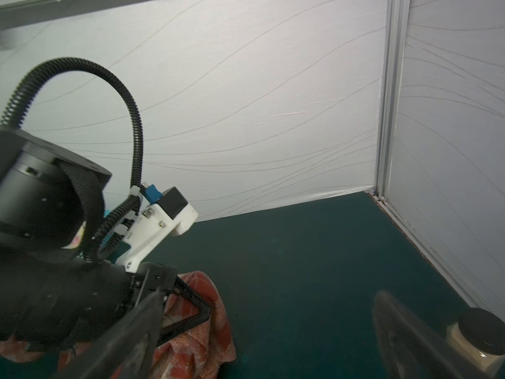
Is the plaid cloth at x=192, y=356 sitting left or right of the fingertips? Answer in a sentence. Measured against the claw, the plaid cloth at x=192, y=356 lies left.
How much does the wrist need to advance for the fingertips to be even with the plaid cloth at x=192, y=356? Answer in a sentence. The axial distance from the jaws to the plaid cloth at x=192, y=356 is 3 in.
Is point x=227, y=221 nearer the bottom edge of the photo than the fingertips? No.
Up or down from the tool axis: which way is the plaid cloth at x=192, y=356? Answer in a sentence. In the gripper frame, pointing straight at the plaid cloth at x=192, y=356 requires the gripper to move down.
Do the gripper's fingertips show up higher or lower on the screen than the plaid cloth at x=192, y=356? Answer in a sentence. The gripper's fingertips are higher in the shot.
